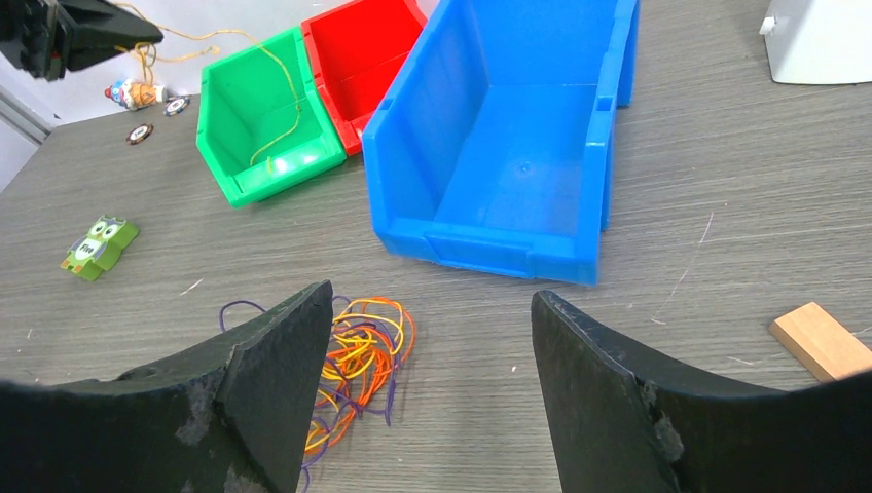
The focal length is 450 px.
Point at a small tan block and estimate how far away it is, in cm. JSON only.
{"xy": [825, 346], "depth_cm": 23.5}
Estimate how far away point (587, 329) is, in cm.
10.5
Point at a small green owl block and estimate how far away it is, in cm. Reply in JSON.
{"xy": [95, 252], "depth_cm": 45.6}
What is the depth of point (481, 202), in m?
0.372
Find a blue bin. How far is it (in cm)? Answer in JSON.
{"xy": [488, 134], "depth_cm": 41.5}
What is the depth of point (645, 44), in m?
0.434
